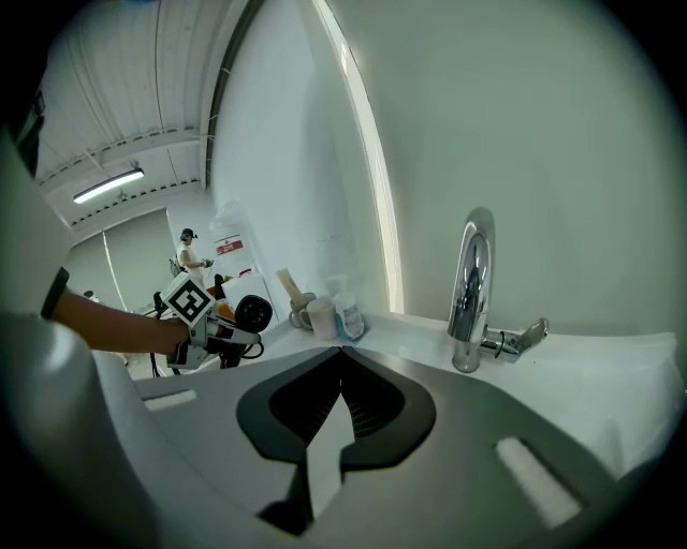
Please report the distance between the lens and the point at x=303, y=195.
Options: 6 inches | 19 inches | 35 inches | 11 inches
19 inches
Depth of the point at x=230, y=230 from the viewer?
Options: 67 inches | 40 inches
40 inches
Estimate the true distance between the point at x=230, y=323 and the point at x=225, y=168.
Options: 68 inches | 31 inches | 6 inches | 14 inches
68 inches
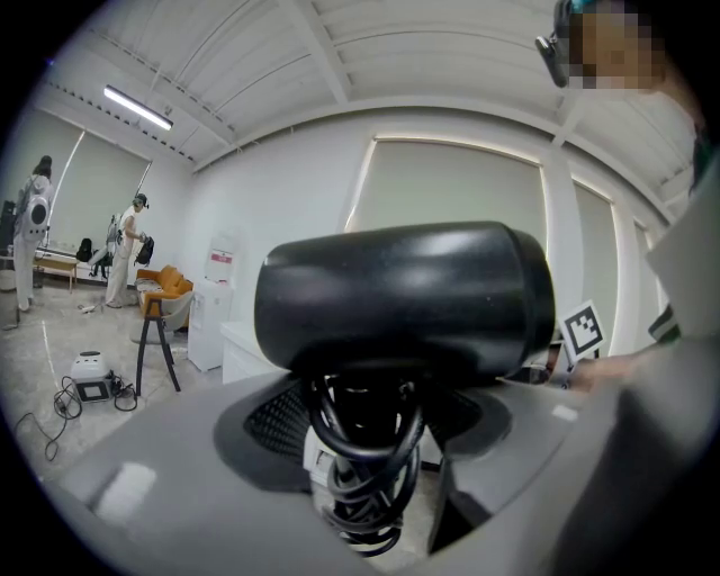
Please report the distance between the lens and the point at x=272, y=284.
Options: 2 inches | 3 inches
3 inches
Depth of the point at x=240, y=338 from the viewer?
Options: 26 inches | 17 inches
26 inches
Estimate the true distance between the point at x=375, y=196 and the point at x=240, y=338.
Options: 52 inches | 34 inches | 22 inches
52 inches
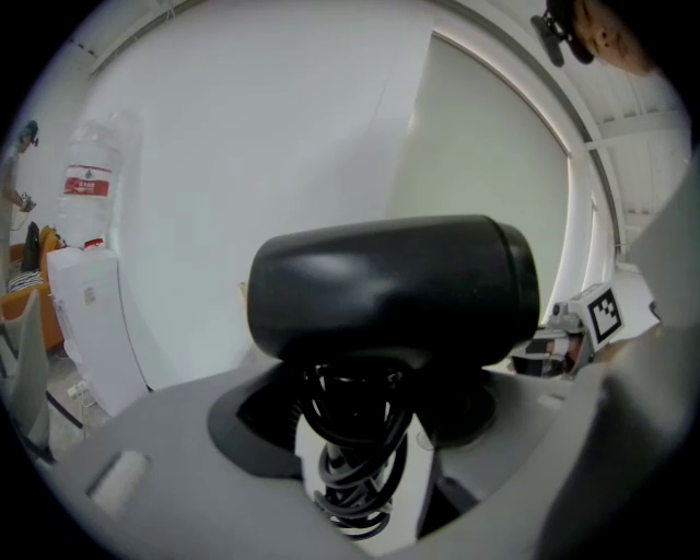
Please report the distance between the lens and the point at x=431, y=152.
Options: 20 inches | 30 inches
20 inches
Depth of the point at x=260, y=164 from the viewer?
Options: 13 inches | 21 inches
13 inches
Estimate the true distance between the point at x=431, y=152 and the point at x=440, y=236.
Options: 48 inches | 85 inches | 27 inches | 151 inches
27 inches
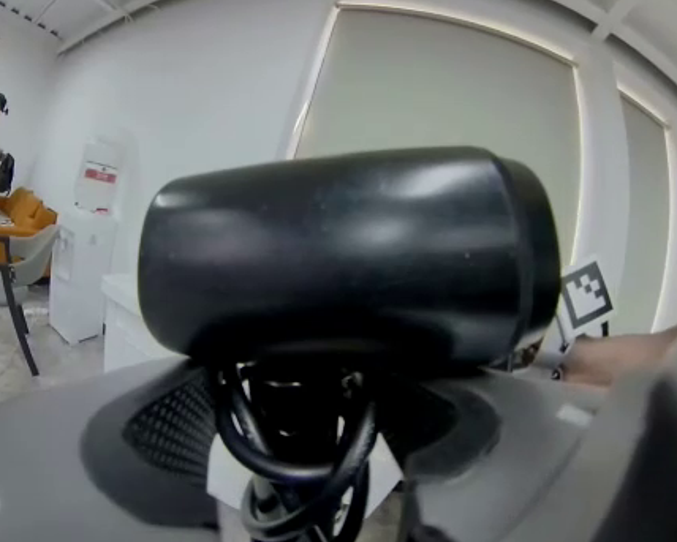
Please report the distance between the lens and the point at x=269, y=57.
Options: 37 inches | 19 inches
37 inches
Depth of the point at x=138, y=122 from the viewer?
Options: 40 inches | 58 inches
40 inches
Estimate the true distance between the point at x=317, y=48 and the point at x=184, y=147.
Options: 20 inches | 37 inches
37 inches
